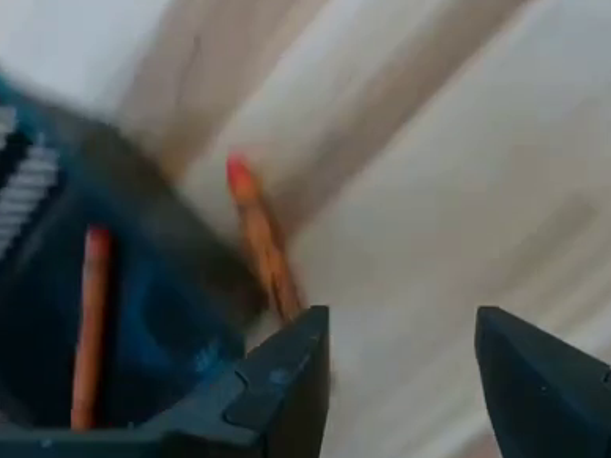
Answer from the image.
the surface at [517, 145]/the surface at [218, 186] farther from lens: surface at [218, 186]
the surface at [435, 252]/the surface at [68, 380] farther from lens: surface at [68, 380]
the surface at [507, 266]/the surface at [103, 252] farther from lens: surface at [103, 252]
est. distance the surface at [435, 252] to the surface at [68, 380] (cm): 15.9
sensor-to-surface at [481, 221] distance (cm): 15.0
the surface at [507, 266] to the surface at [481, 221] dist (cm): 1.6
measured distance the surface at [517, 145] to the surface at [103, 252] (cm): 14.7
